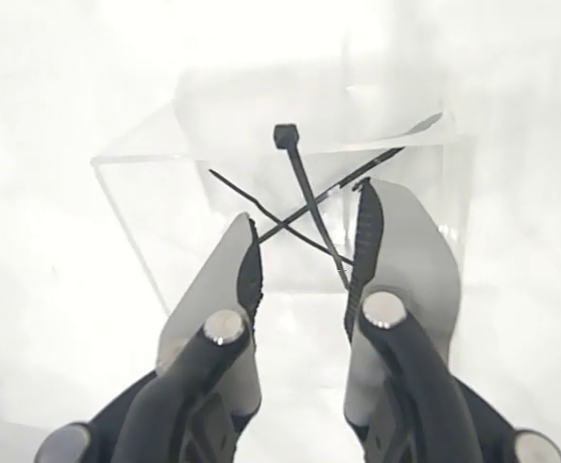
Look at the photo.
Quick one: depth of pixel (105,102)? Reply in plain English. The estimated depth of pixel (105,102) from the camera is 14.6cm.
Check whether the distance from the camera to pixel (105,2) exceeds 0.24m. no
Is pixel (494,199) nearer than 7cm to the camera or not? no
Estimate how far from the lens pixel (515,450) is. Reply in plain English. From the viewpoint of this photo, pixel (515,450) is 6.4cm away.
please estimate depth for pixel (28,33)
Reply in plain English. From the viewpoint of this photo, pixel (28,33) is 13.7cm away.
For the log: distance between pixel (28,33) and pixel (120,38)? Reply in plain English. As the crow flies, pixel (28,33) to pixel (120,38) is 3.2cm.
